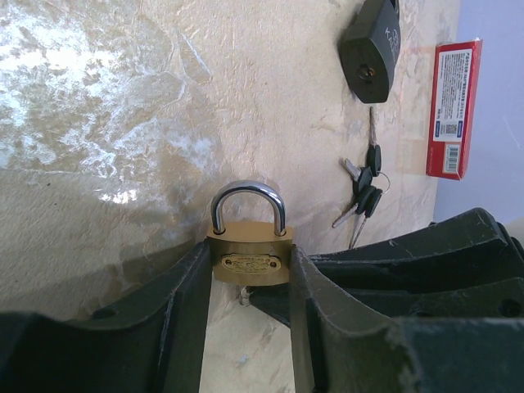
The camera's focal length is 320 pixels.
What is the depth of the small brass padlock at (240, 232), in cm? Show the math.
Real span ≈ 3.7 cm
Opposite edges: (209, 230), (291, 236)
Span in pixels = sqrt((291 - 209)^2 + (236 - 230)^2) = 82 px
Depth = focal length * real span / span in pixels = 320 * 3.7 / 82 = 14.4 cm
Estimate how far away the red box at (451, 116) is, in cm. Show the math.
Real span ≈ 18.3 cm
Opposite edges: (445, 177), (459, 44)
Span in pixels = sqrt((459 - 445)^2 + (177 - 44)^2) = 134 px
Depth = focal length * real span / span in pixels = 320 * 18.3 / 134 = 43.7 cm
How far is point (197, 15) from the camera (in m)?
0.127
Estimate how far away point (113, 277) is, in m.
0.118
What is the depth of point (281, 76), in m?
0.175
